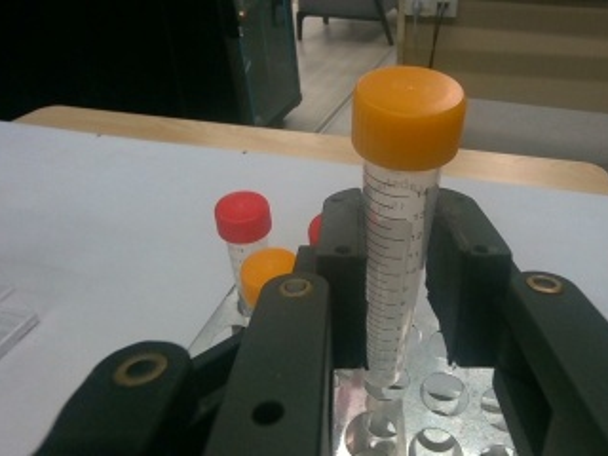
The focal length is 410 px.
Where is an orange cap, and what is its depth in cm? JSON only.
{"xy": [409, 105], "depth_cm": 6.4}
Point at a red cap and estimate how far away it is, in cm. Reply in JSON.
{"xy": [242, 208], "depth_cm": 15.9}
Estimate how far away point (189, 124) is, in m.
0.580
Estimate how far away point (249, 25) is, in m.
1.591
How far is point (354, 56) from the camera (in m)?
3.120
